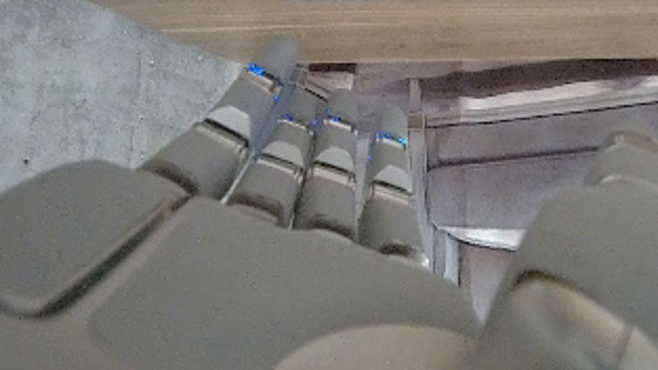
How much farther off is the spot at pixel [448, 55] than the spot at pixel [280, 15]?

By about 0.092 metres.

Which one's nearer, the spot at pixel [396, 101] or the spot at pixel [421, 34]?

The spot at pixel [421, 34], it seems.

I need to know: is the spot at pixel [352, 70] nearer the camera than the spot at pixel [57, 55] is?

no

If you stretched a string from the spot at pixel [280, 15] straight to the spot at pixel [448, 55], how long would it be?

It's about 0.229 metres.

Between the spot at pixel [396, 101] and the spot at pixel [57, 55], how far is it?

Around 0.400 metres.

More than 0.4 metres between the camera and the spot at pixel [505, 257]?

yes

